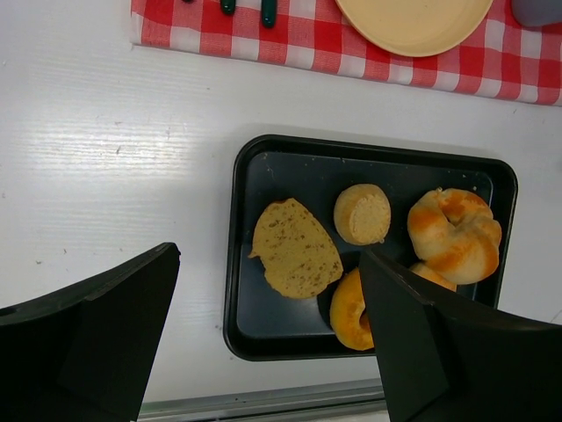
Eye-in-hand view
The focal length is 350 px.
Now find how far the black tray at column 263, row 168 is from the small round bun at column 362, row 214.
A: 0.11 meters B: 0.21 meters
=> A
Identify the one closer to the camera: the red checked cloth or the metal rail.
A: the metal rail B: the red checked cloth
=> B
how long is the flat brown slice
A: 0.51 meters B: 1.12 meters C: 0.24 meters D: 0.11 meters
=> D
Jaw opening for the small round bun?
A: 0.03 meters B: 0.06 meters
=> B
